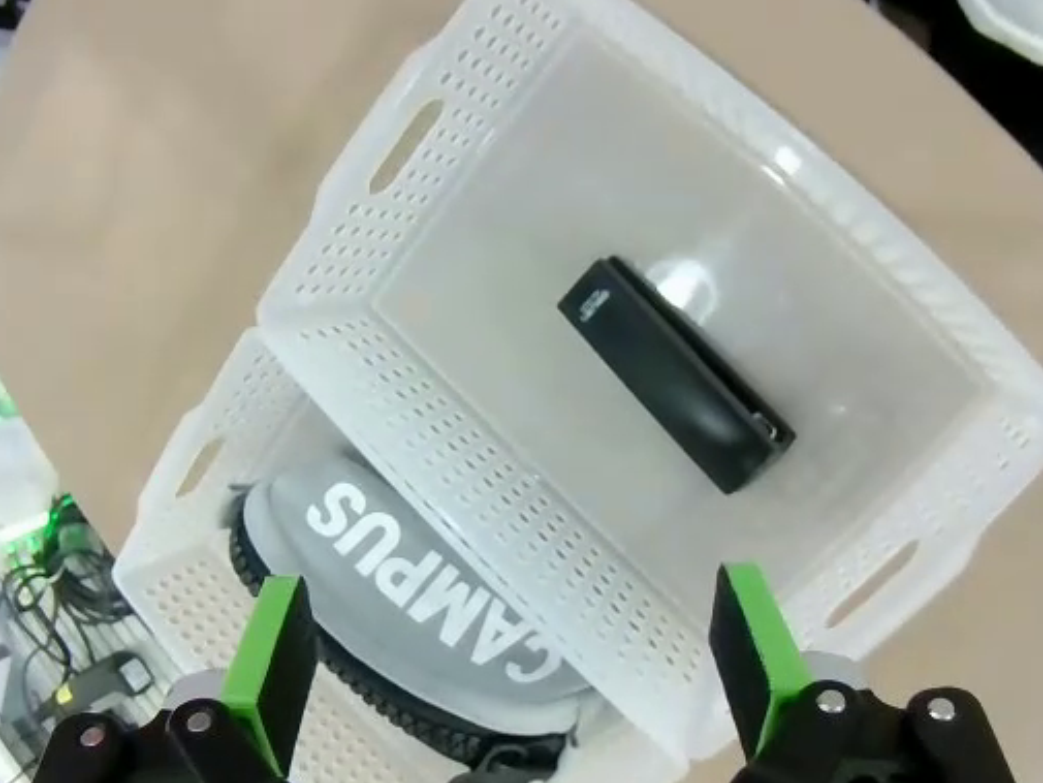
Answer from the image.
In OpenGL-style texture coordinates with v = 0 at the bottom of the image, which has the smaller v, the grey pouch or the black stapler? Format: JSON
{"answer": "the grey pouch"}
Of right or left, which half of the picture contains the black stapler? Format: JSON
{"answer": "right"}
Suppose wrapping paper unrolled sideways across the frame reached the grey pouch first and the black stapler second. Which edge, right or left, did it start at? Format: JSON
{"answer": "left"}
If this image were a map with north pointing down, which of the black stapler or the grey pouch would lie further north? Format: JSON
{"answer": "the grey pouch"}
